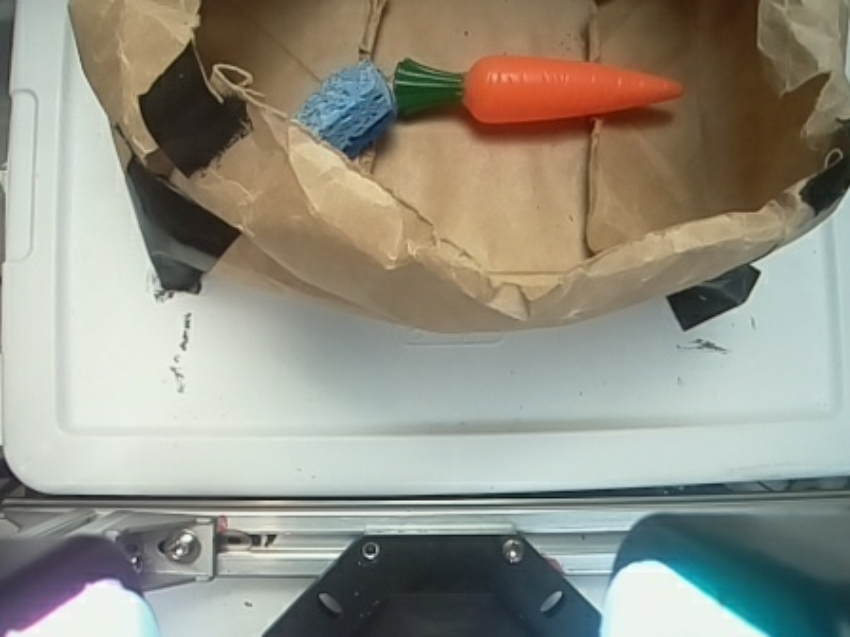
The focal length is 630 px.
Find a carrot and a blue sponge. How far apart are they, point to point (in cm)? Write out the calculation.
Carrot: pixel (505, 90), depth ≈ 26.3 cm
Blue sponge: pixel (348, 112), depth ≈ 25.2 cm
Gap across the image ≈ 6.8 cm
Depth gap = 26.3 - 25.2 = 1.1 cm
Total distance = √(gap across the image² + depth gap²) = √(6.8² + 1.1²) = 6.9 cm
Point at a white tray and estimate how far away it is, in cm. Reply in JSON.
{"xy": [230, 391], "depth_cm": 28.0}
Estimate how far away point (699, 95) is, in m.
0.28
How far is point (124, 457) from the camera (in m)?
0.28
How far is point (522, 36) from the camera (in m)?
0.28
